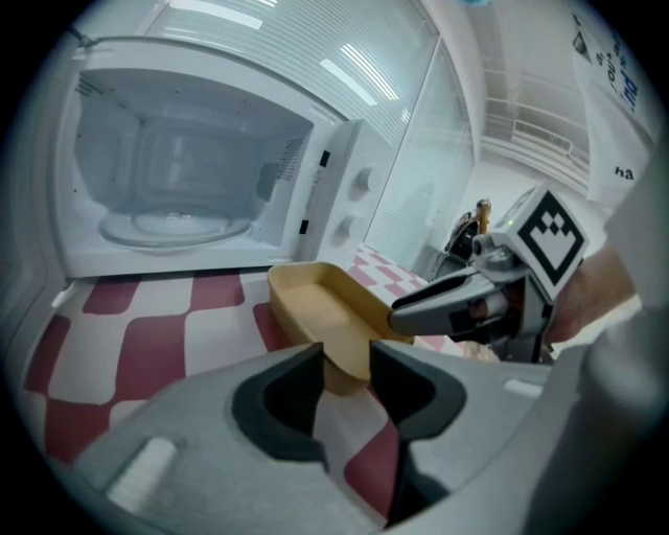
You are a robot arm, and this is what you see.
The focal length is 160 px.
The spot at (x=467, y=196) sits 2.35m from the camera.
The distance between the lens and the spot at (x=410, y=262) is 1.83m.
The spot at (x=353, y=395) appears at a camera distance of 0.12m.
